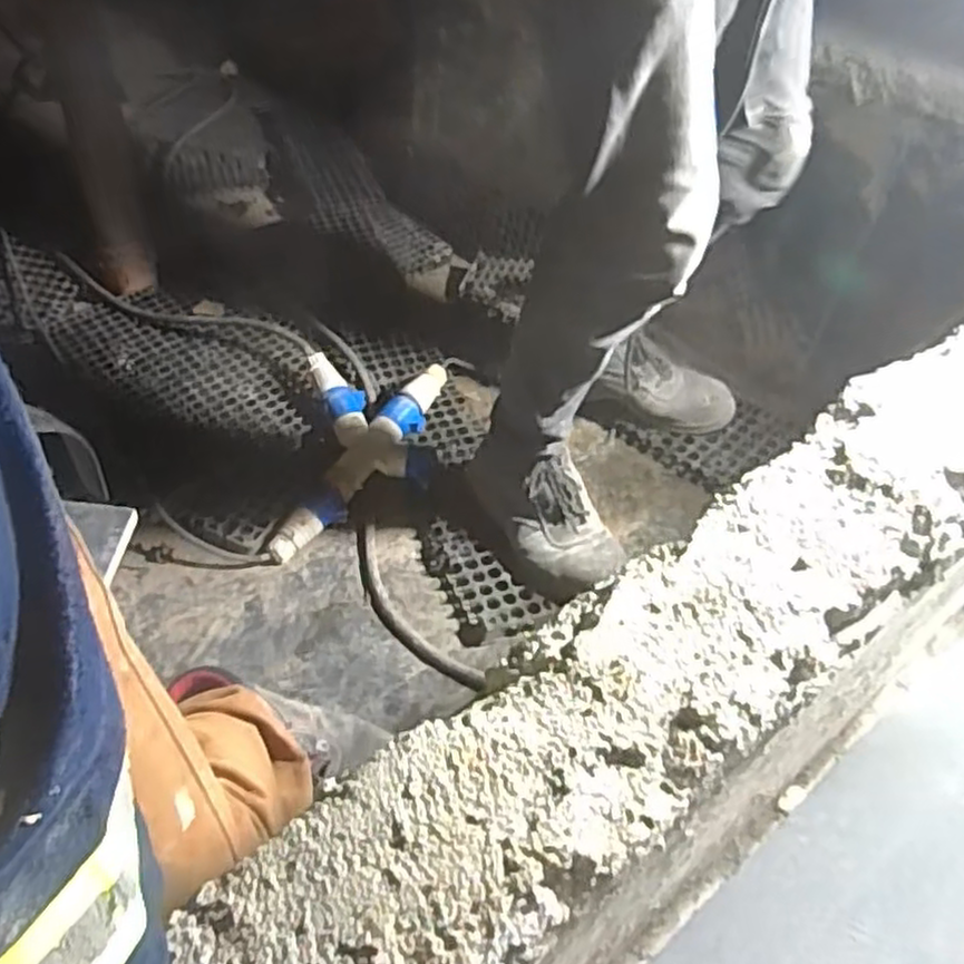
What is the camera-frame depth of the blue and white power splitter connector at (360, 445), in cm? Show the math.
Opposite edges: (322, 351), (277, 563)
Physical span across the view ≈ 30.8 cm
Span in pixels = sqrt((322 - 277)^2 + (563 - 351)^2) = 217 px
Focal length ≈ 810 px
Distance from the camera = focal length * physical span / span in pixels = 810 * 30.8 / 217 = 115.0 cm
